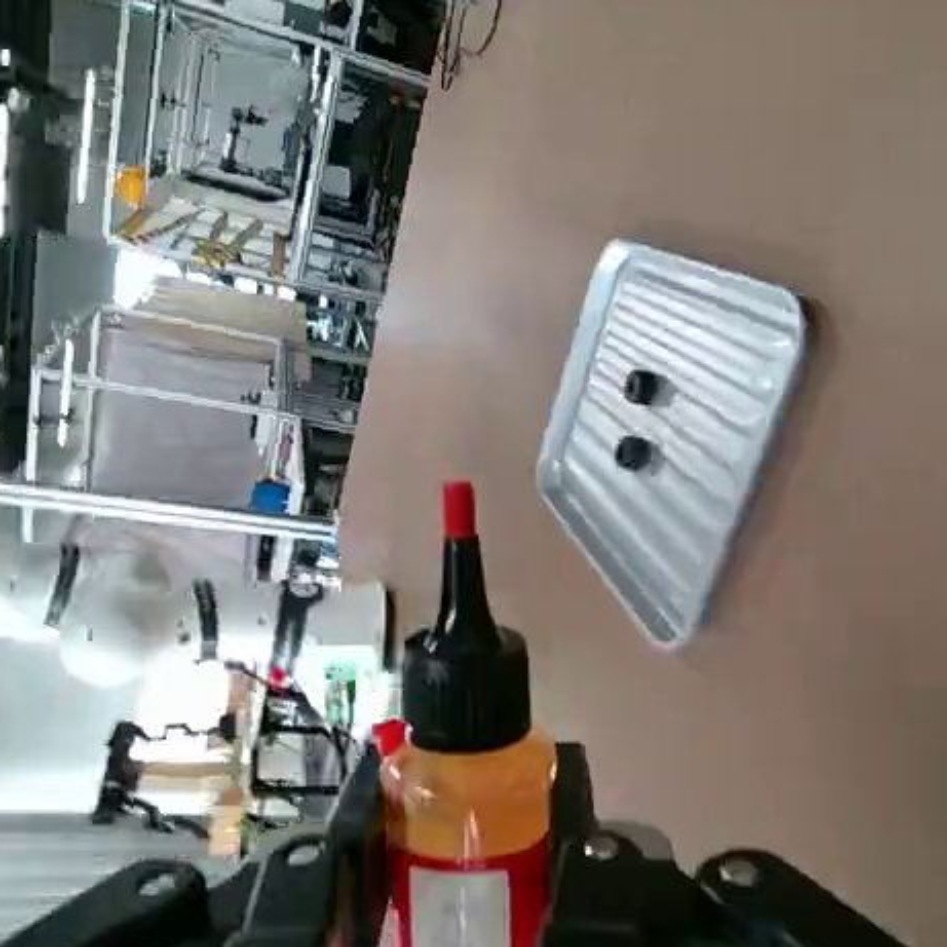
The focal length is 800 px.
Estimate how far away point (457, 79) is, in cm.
120.6
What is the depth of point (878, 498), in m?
0.32
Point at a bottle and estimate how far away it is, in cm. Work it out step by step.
Pixel: (467, 781)
Opposite edges: (407, 734), (543, 734)
Span in pixels = 543 − 407 = 136 px
Physical span ≈ 2.3 cm
Depth = focal length × physical span / span in pixels = 800 × 2.3 / 136 = 13.5 cm
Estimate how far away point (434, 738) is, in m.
0.13
